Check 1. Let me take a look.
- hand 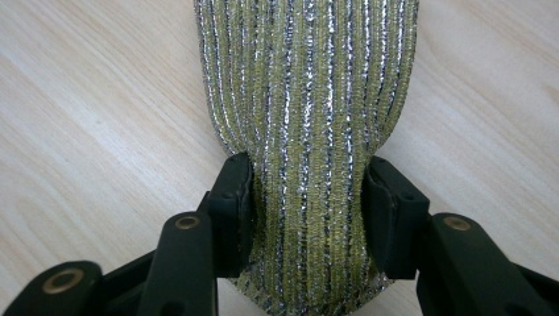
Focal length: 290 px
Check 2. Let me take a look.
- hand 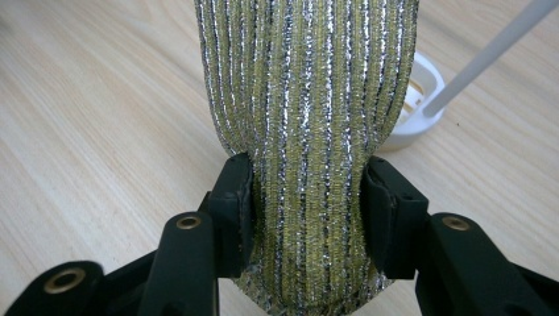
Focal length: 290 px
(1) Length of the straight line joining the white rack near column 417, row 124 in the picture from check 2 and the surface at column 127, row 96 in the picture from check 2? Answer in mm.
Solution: about 193 millimetres
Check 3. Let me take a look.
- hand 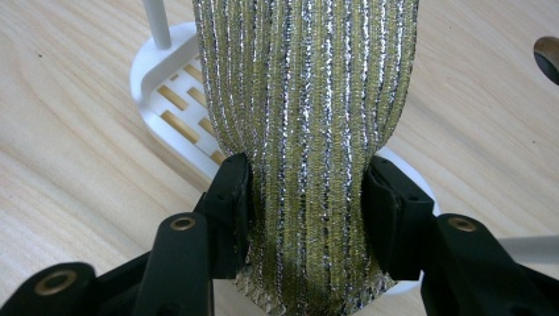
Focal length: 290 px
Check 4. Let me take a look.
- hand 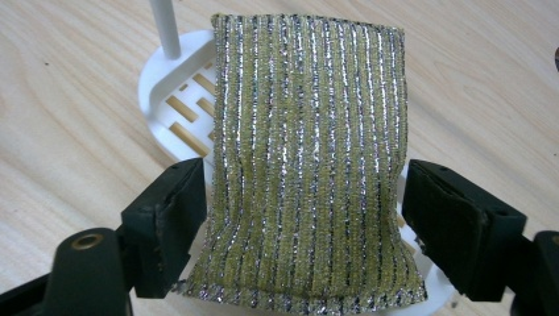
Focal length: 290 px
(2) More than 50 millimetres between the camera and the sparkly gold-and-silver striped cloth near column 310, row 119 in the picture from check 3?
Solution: yep
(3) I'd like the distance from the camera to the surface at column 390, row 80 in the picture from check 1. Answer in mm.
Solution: about 82 millimetres
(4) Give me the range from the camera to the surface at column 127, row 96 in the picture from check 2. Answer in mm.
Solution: about 203 millimetres
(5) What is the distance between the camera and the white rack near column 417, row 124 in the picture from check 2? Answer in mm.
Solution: about 165 millimetres
